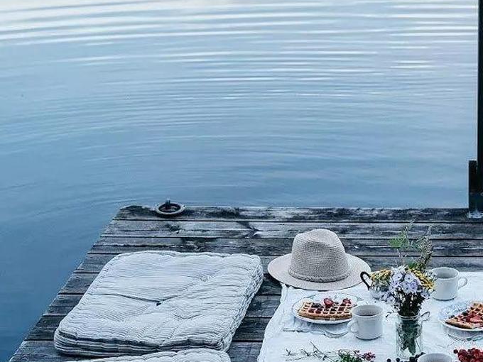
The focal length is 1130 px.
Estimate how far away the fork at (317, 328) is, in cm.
548.0
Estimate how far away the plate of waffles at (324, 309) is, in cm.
559.4
